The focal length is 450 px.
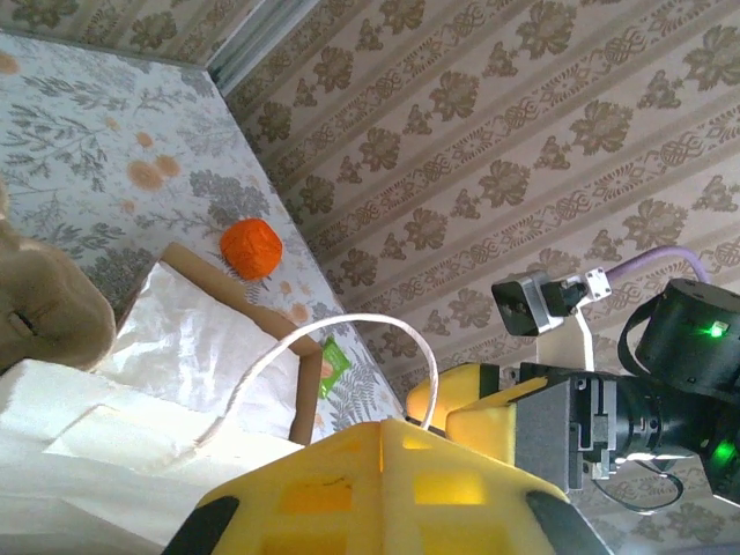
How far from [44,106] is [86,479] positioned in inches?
16.61

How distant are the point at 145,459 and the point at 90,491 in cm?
9.5

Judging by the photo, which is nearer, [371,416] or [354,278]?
[371,416]

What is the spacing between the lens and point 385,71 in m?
0.65

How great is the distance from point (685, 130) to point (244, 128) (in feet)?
2.14

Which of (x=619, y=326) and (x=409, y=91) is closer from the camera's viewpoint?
(x=619, y=326)

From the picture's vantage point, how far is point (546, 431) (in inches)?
9.38

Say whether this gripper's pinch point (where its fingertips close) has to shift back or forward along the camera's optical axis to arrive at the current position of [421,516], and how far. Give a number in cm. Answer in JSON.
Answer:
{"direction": "back", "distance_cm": 3.4}

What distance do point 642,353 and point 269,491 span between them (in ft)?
1.01

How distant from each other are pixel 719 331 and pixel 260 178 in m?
0.59

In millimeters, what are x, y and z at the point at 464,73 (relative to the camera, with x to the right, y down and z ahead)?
(123, -279, 611)

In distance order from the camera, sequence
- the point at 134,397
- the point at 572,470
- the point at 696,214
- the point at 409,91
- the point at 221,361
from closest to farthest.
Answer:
the point at 134,397
the point at 572,470
the point at 221,361
the point at 696,214
the point at 409,91

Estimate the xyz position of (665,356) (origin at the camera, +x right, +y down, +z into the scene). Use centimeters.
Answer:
(18.8, 5.1, 28.9)

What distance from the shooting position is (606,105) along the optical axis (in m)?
0.56

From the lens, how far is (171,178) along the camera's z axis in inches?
21.53

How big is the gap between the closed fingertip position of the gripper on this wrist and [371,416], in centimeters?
59.6

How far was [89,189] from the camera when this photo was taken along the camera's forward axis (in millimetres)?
454

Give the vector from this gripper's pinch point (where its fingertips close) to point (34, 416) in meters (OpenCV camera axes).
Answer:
(-0.095, 0.004, 0.028)

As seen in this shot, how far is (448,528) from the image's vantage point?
59mm

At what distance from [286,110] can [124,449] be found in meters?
0.68

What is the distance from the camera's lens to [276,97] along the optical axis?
0.74m

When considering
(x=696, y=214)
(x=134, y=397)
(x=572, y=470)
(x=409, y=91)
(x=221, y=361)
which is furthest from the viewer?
(x=409, y=91)

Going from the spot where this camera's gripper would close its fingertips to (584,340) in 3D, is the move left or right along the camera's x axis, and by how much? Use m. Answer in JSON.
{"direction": "right", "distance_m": 0.134}

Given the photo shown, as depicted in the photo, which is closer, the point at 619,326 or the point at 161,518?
the point at 161,518

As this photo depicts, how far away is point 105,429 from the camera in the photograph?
143mm

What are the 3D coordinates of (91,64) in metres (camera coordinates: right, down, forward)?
(-0.333, -0.252, 0.525)

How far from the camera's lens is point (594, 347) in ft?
2.03
